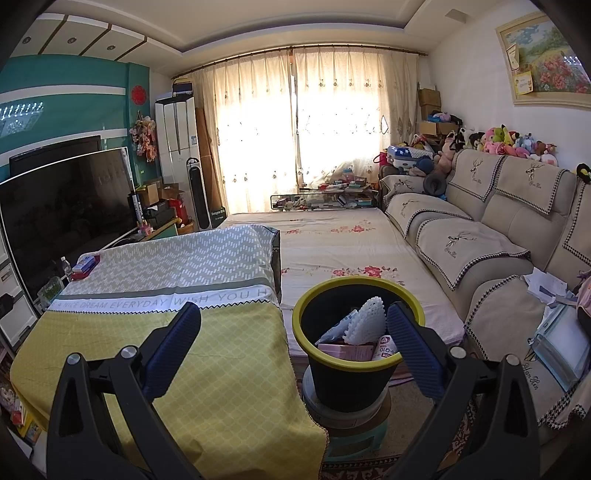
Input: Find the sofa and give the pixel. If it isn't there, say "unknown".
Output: x=476, y=251
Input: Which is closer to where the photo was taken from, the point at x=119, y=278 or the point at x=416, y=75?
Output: The point at x=119, y=278.
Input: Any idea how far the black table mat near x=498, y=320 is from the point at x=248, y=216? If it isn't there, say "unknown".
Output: unknown
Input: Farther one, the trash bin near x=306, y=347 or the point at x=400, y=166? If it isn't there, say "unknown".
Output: The point at x=400, y=166.
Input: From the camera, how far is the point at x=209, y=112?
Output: Approx. 2.586 m.
